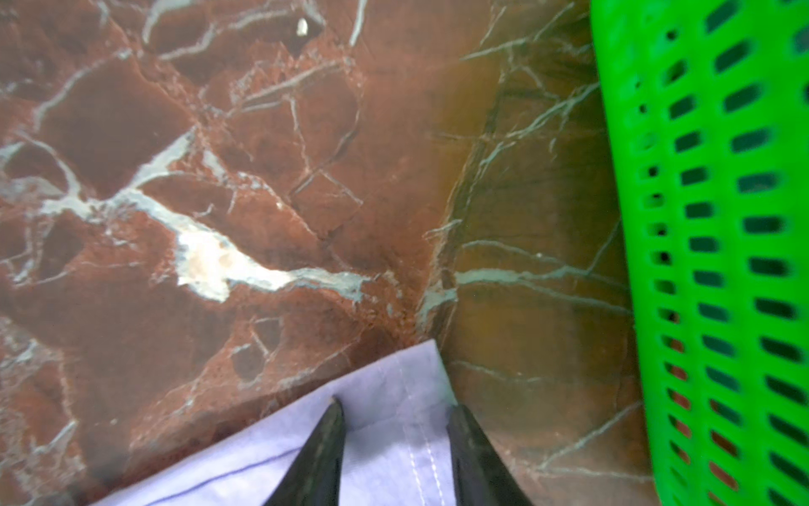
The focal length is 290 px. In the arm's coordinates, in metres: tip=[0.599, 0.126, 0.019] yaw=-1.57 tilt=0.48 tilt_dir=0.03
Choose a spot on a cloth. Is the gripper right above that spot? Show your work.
Cloth: pixel (397, 399)
Going straight down, the gripper lands at: (390, 413)
Offset right in the image ≈ 0.002 m
Offset up in the image ≈ 0.005 m
Image right, in the arm's axes = (cos(yaw), sin(yaw)) = (cos(-1.57), sin(-1.57)) = (0.001, -1.000)
Image up, in the arm's axes = (-sin(yaw), cos(yaw)) = (1.000, 0.001)
Move = offset right × image right + offset up × image up = 0.002 × (0.001, -1.000) + 0.005 × (1.000, 0.001) = (0.005, -0.002) m
Goal = tip + move = (0.599, 0.126) + (0.005, -0.002) = (0.604, 0.124) m
Distance to move = √(0.005² + (-0.002)²) = 0.005 m
Lined up (within 0.02 m)? 0.005 < 0.02, so yes
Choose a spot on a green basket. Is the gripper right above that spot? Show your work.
Green basket: pixel (703, 65)
Going straight down, the gripper lands at: (390, 413)
Offset right in the image ≈ 0.063 m
Offset up in the image ≈ 0.087 m
Image right, in the arm's axes = (cos(yaw), sin(yaw)) = (cos(-1.57), sin(-1.57)) = (0.001, -1.000)
Image up, in the arm's axes = (-sin(yaw), cos(yaw)) = (1.000, 0.001)
Move = offset right × image right + offset up × image up = 0.063 × (0.001, -1.000) + 0.087 × (1.000, 0.001) = (0.087, -0.063) m
Goal = tip + move = (0.599, 0.126) + (0.087, -0.063) = (0.686, 0.063) m
Distance to move = √(0.087² + (-0.063)²) = 0.107 m
Lined up (within 0.02 m)? 0.107 ≥ 0.02, so no
